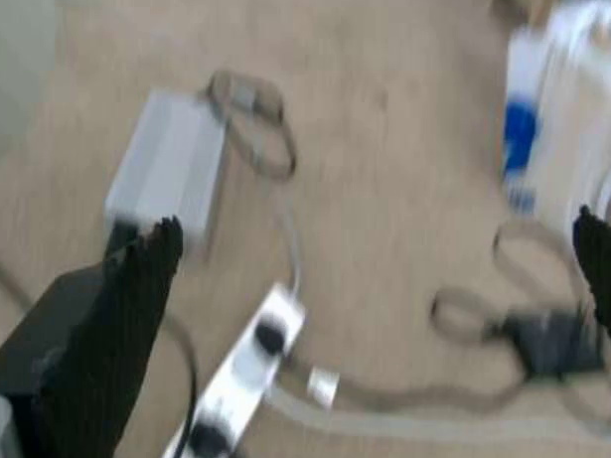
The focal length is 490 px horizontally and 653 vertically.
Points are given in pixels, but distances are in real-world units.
Please compute the straight-line distance between point (431, 317) and point (548, 79).
15.5 in

Tell me how far it is between point (501, 400) and point (267, 71).
26.9 in

What's the straight distance from point (156, 184) over to point (534, 318)?
23.0 in

is the camera less than 50 in away from point (156, 375)
(yes/no)
yes

What depth does the camera see point (534, 318) at?
28.6 in

Work out how far point (548, 79) is from the camera's viewpoint.
32.3 in

Tell me how far into the scene point (431, 317) sits, measured from the camera.
28.1 in

